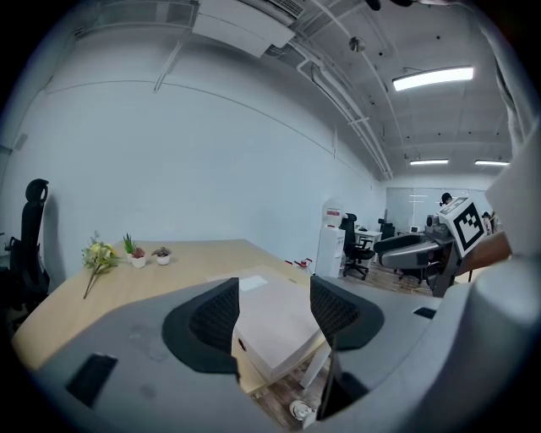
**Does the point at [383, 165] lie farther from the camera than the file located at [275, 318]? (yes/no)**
Yes

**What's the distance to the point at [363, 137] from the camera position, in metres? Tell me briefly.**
Estimated at 2.09 meters.

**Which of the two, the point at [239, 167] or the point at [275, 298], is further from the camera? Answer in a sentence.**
I'd go with the point at [239, 167].

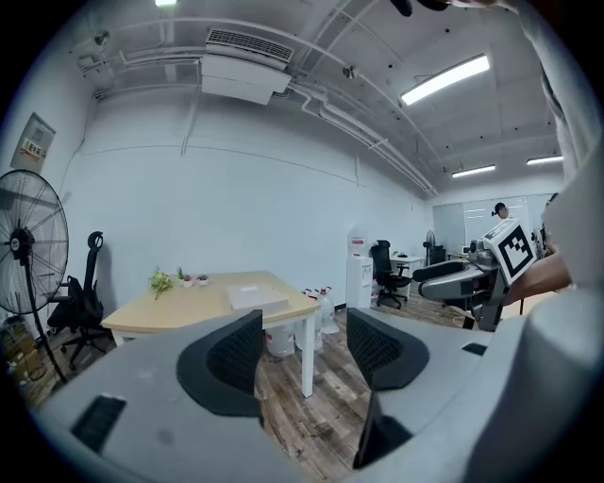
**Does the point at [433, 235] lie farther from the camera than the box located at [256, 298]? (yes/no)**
Yes

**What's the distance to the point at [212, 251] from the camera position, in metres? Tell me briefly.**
Estimated at 1.29 meters.

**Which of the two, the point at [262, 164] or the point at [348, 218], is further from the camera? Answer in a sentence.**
I'd go with the point at [348, 218].

